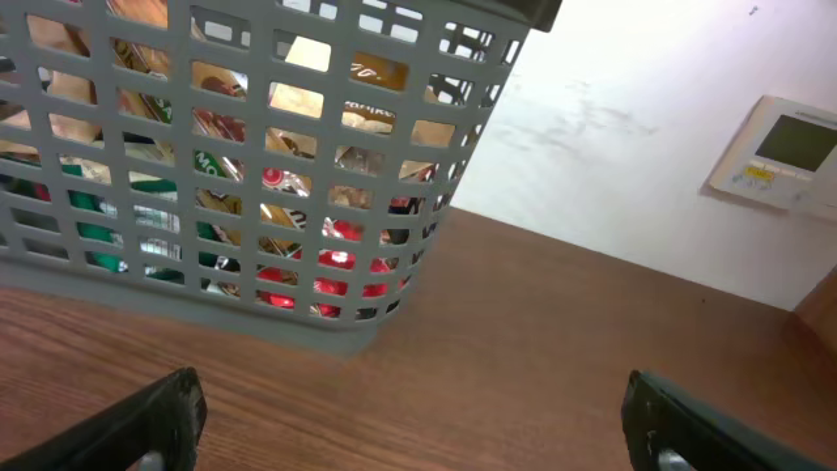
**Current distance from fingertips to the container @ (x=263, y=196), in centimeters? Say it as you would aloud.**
Seventeen centimetres.

